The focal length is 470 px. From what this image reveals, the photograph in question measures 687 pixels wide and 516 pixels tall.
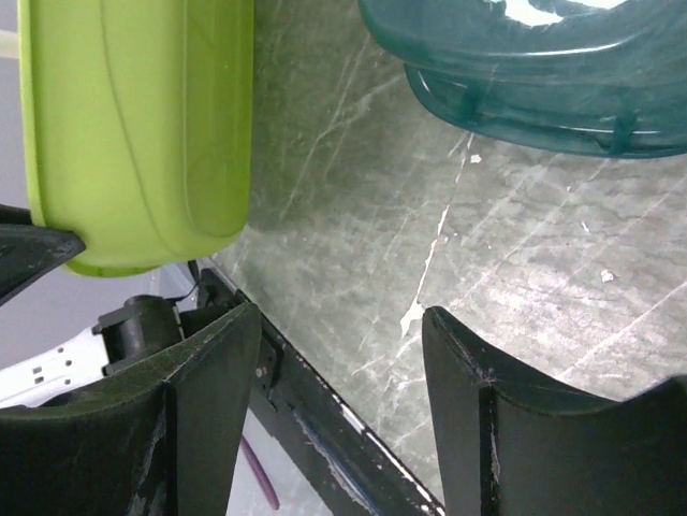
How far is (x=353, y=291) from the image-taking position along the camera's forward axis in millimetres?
422

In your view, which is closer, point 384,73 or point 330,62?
point 384,73

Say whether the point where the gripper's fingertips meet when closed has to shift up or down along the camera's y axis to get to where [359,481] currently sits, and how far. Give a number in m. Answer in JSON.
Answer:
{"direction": "down", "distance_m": 0.191}

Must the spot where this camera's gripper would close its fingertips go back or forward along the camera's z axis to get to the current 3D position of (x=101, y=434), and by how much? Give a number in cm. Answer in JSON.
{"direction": "back", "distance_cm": 9.0}

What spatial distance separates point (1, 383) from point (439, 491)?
1.401ft

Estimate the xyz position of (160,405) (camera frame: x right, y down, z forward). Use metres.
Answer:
(-0.030, 0.024, 0.077)

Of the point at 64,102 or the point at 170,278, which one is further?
the point at 170,278

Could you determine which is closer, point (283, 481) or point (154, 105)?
point (154, 105)

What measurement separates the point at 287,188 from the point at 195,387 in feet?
1.339

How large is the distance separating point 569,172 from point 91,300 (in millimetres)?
758

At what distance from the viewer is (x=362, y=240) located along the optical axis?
0.407 meters

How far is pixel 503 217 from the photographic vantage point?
301 mm

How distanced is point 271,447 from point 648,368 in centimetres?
43.4

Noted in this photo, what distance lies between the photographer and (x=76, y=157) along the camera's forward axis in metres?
0.270

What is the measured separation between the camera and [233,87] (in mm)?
351

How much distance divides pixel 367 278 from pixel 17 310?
598 mm

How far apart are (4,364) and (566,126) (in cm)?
84.5

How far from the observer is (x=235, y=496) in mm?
642

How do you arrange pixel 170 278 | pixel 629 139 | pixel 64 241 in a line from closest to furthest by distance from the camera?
pixel 629 139 < pixel 64 241 < pixel 170 278

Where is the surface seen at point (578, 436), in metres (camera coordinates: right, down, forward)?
(0.023, 0.018, 0.045)

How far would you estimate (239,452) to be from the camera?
0.626 metres

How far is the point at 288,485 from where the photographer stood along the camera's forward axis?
53.2 cm

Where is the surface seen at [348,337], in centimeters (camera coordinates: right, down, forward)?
(0.5, 7.3, 43.3)

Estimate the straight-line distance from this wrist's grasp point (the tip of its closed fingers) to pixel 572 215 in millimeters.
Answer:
183

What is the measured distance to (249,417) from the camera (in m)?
0.587

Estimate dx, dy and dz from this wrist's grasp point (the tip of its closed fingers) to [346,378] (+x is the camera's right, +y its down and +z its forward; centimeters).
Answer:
(0.3, 9.6, 29.1)

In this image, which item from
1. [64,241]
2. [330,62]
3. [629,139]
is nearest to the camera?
[629,139]
